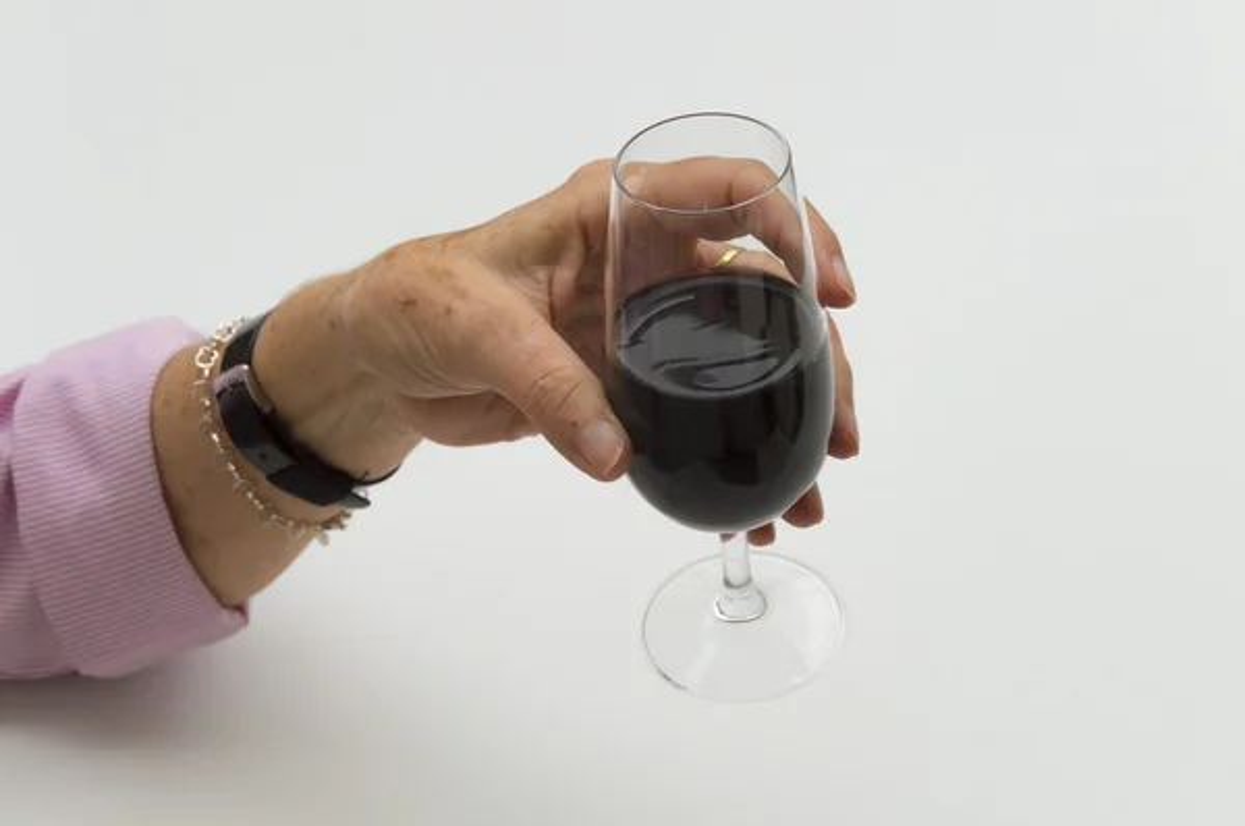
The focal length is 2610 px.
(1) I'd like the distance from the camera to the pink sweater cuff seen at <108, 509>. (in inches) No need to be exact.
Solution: around 31 in
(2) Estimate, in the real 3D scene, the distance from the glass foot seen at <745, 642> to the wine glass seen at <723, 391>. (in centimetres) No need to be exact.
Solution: around 14 cm
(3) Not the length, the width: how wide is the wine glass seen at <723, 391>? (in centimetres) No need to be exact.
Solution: around 6 cm
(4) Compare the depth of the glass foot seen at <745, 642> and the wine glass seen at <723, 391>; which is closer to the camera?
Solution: the wine glass
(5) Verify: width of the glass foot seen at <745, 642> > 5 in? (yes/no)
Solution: no
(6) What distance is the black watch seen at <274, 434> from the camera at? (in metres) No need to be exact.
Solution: around 0.79 m
